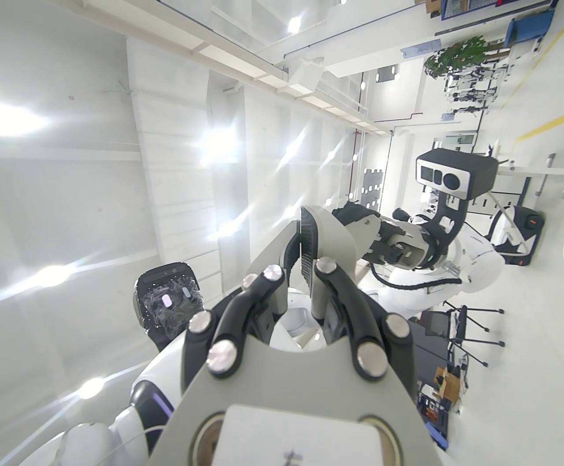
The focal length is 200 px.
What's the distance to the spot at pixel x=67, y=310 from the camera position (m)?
Somewhere near 3.335 m.
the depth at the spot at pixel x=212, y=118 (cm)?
Roughly 468.1 cm.
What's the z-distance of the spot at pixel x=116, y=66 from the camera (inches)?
That's 138.3 in.
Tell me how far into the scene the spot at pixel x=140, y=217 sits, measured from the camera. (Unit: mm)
I'd say 4051 mm.
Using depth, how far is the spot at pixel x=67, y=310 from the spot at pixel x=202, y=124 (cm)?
Just about 428.6 cm.
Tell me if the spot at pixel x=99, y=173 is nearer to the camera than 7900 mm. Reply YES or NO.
YES
